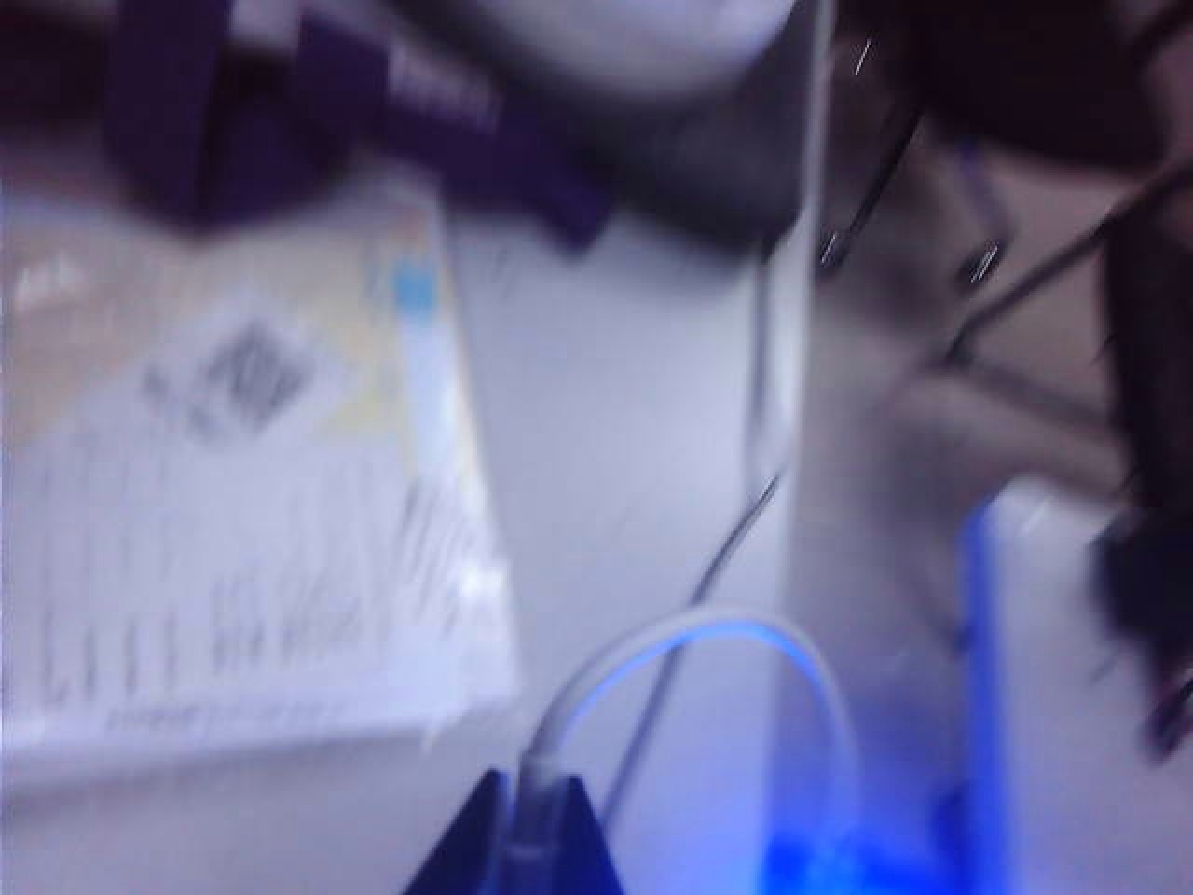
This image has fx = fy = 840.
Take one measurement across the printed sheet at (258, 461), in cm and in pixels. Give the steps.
True span ≈ 18.5 cm
Edges: (257, 228), (260, 741)
Span in pixels = sqrt((260 - 257)^2 + (741 - 228)^2) = 513 px
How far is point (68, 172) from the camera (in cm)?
30.7
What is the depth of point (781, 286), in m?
0.442
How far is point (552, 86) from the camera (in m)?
0.353
